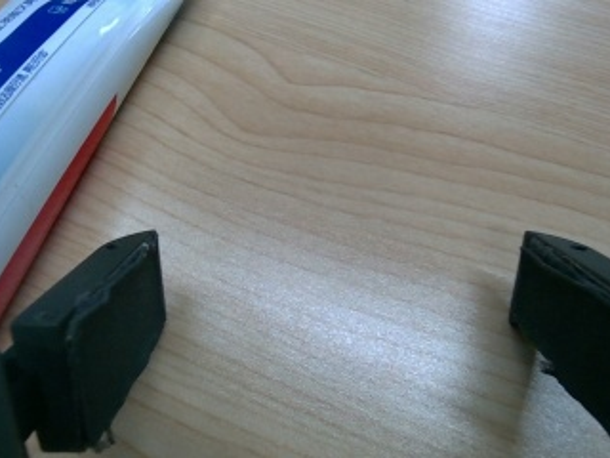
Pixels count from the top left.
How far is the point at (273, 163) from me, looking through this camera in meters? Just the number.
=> 0.123
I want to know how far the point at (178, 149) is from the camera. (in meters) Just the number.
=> 0.126
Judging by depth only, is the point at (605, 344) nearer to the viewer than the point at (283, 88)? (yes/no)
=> Yes.
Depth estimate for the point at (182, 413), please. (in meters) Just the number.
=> 0.092
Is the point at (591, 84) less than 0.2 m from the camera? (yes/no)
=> Yes.
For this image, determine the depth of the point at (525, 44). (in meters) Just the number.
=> 0.148
